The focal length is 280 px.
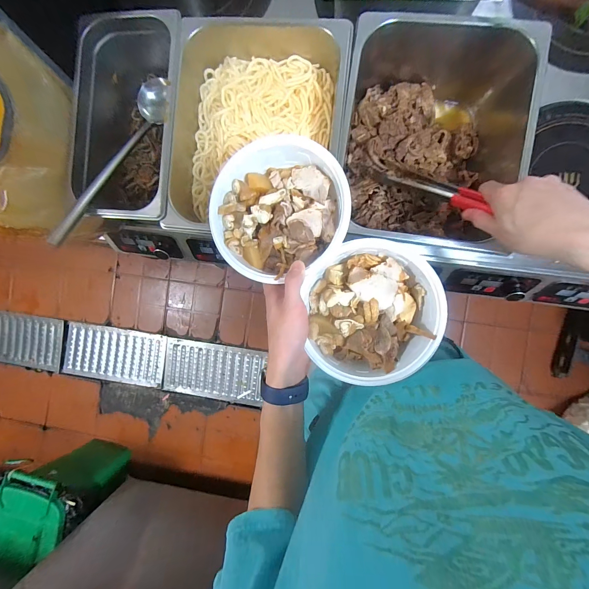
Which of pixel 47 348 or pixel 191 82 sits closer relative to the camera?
pixel 191 82

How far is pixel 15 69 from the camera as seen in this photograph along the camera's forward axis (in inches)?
15.20

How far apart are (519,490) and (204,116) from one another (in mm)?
616

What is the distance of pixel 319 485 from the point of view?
27.9 cm

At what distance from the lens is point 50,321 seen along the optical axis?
5.581ft

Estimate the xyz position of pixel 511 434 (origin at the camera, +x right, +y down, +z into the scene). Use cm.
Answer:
(18.2, 11.8, 23.8)

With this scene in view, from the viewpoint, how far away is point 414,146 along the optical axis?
51.0 centimetres

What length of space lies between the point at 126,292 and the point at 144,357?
38.8 cm

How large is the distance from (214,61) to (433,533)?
67.2 cm

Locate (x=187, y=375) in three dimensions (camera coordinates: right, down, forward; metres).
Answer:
(-0.600, 0.456, 1.555)

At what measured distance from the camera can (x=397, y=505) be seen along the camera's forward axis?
21.9cm

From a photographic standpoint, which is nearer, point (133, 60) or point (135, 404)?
point (133, 60)

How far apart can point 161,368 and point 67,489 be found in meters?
0.620

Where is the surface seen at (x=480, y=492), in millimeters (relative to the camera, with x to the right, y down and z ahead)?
(138, 148, 209)

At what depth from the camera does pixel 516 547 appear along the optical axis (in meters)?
0.170

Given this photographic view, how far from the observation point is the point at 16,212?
0.425m

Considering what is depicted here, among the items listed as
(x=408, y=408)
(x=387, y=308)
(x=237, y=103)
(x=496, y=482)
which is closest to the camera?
(x=496, y=482)

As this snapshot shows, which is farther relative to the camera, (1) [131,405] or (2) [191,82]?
(1) [131,405]

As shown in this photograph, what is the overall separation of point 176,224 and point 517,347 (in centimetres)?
157.7

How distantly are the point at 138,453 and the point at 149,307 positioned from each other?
82.9 cm

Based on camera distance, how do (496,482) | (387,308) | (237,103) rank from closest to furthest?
(496,482)
(387,308)
(237,103)

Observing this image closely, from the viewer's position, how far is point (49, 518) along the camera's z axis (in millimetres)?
1071

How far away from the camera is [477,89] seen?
0.494 m
